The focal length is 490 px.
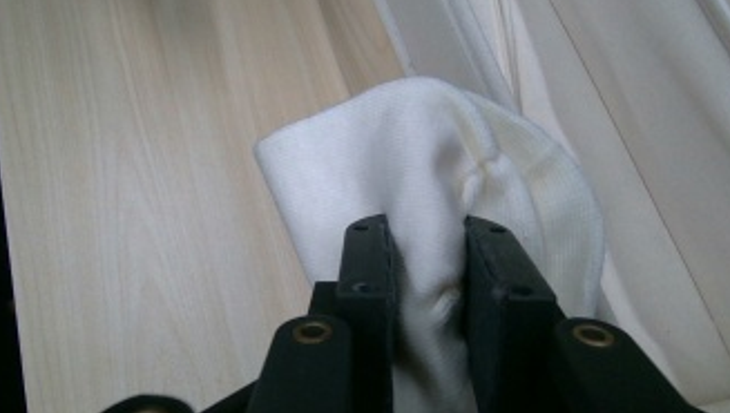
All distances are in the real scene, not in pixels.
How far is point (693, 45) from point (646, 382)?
20.5 cm

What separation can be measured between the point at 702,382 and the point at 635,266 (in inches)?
2.49

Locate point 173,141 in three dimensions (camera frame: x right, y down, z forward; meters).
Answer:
(-0.112, -0.038, 0.287)

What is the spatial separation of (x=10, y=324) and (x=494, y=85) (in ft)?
1.222

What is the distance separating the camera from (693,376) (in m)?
0.232

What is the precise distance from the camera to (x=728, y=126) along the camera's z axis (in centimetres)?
19.8

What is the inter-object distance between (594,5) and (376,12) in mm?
129

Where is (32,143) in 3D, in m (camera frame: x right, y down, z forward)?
(-0.195, -0.037, 0.288)

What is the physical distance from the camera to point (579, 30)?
0.915ft

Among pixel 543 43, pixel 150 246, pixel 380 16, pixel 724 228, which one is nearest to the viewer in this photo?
pixel 724 228

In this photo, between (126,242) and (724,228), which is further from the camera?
(126,242)

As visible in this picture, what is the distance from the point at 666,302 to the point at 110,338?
0.946ft

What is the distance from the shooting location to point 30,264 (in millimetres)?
264

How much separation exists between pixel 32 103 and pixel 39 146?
3.0cm

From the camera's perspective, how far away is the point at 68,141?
0.288m

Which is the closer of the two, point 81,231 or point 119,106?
point 81,231

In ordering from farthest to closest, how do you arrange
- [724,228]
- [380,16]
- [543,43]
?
[380,16]
[543,43]
[724,228]

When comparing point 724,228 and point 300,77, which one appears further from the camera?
point 300,77

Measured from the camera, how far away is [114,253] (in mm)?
266

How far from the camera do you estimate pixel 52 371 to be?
24.6 cm

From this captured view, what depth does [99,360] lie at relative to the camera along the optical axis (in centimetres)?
24.8

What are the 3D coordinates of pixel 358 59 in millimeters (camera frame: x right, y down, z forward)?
(-4, -91, 302)

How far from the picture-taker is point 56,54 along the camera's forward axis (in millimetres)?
308
